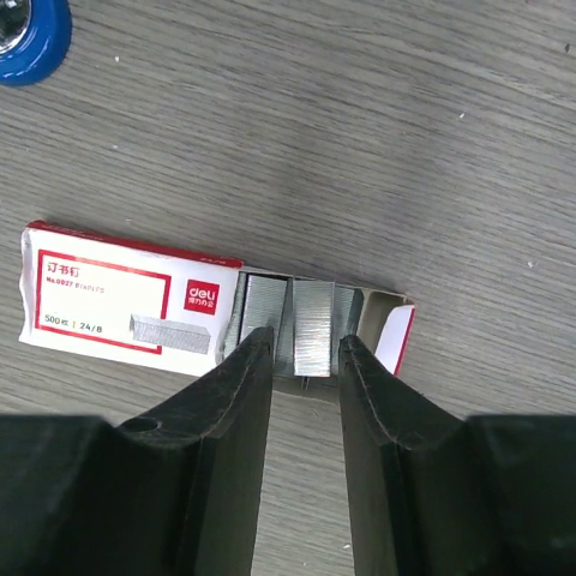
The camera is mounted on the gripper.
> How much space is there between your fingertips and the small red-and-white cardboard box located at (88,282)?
70 mm.
